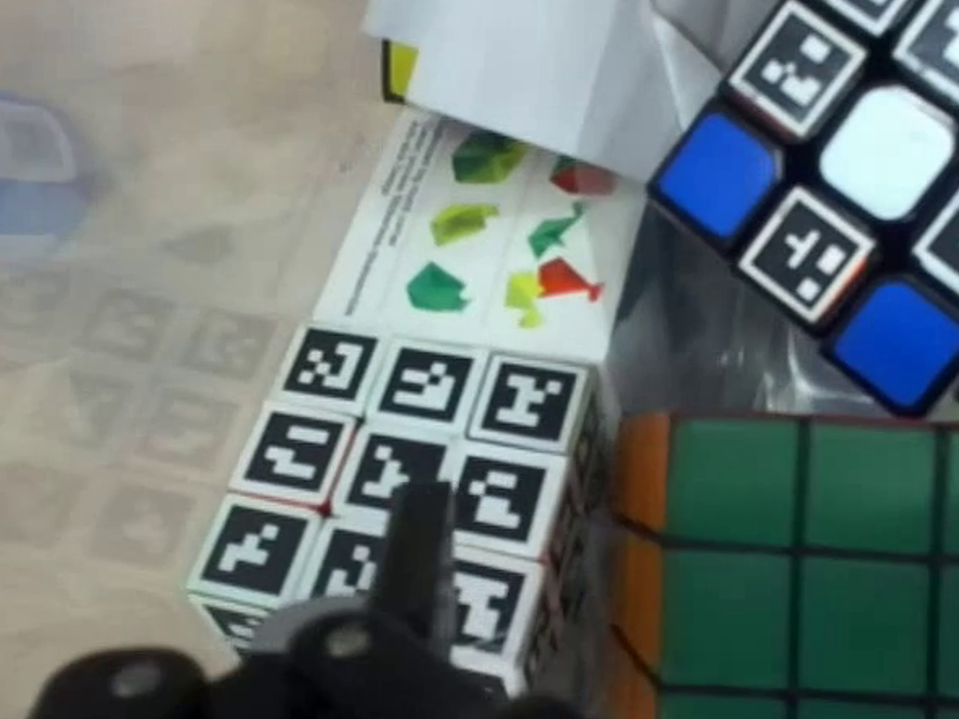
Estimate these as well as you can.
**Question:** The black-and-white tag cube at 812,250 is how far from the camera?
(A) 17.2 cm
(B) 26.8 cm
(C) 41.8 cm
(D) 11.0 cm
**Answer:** (A) 17.2 cm

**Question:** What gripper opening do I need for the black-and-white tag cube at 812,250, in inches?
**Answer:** 0.6 in

